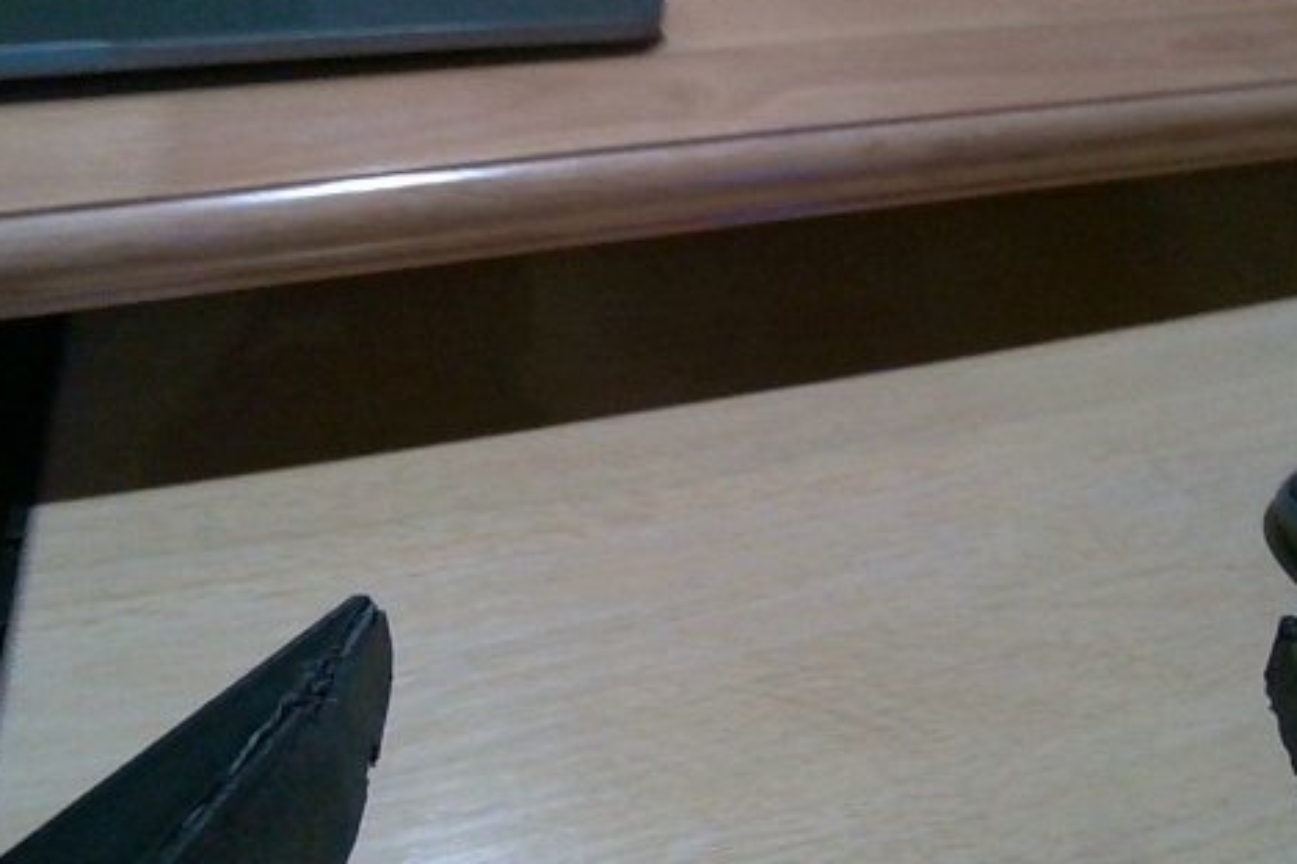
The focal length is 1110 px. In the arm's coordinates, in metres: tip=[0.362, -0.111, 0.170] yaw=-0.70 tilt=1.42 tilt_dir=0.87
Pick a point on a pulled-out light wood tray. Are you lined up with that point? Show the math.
Pulled-out light wood tray: at (682, 652)
Where the gripper would land if lowered vertically: below the image
Error right in the image ≈ -0.012 m
Error up in the image ≈ 0.095 m
Image right, in the arm's axes = (cos(yaw), sin(yaw)) = (cos(-0.70), sin(-0.70)) = (0.765, -0.644)
Image up, in the arm's axes = (-sin(yaw), cos(yaw)) = (0.644, 0.765)
Move = error right * image right + error up * image up = -0.012 * (0.765, -0.644) + 0.095 * (0.644, 0.765) = (0.052, 0.080) m
Target = tip + move = (0.362, -0.111) + (0.052, 0.080) = (0.414, -0.031) m
Distance to move = sqrt(0.052^2 + 0.080^2) = 0.095 m
Lined up (within 0.02 m)? 0.095 >= 0.02, so no
